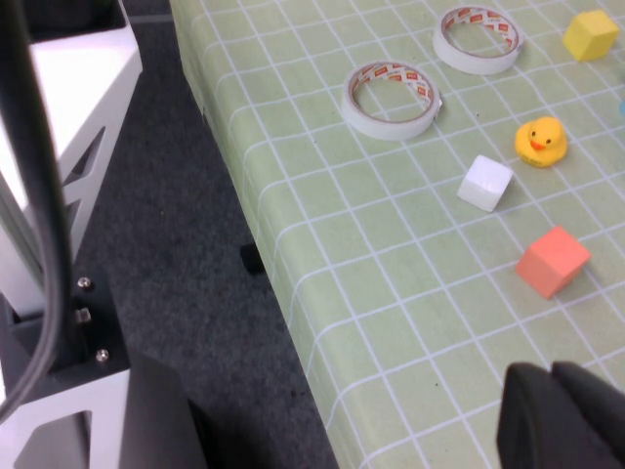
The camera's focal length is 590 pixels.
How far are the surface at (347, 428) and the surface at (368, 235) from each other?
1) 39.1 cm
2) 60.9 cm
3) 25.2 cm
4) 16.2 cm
4) 16.2 cm
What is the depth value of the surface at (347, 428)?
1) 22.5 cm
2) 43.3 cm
2) 43.3 cm
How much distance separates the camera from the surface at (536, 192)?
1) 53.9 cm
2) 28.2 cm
1) 53.9 cm
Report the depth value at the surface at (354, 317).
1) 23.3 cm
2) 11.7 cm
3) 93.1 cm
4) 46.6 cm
4) 46.6 cm
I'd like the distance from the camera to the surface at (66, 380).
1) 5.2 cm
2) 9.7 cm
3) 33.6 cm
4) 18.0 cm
3) 33.6 cm
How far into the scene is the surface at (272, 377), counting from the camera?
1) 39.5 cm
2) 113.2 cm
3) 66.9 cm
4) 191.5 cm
2) 113.2 cm
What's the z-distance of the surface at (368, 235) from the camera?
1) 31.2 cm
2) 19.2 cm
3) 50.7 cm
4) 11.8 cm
3) 50.7 cm
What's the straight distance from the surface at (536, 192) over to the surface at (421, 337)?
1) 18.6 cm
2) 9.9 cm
1) 18.6 cm
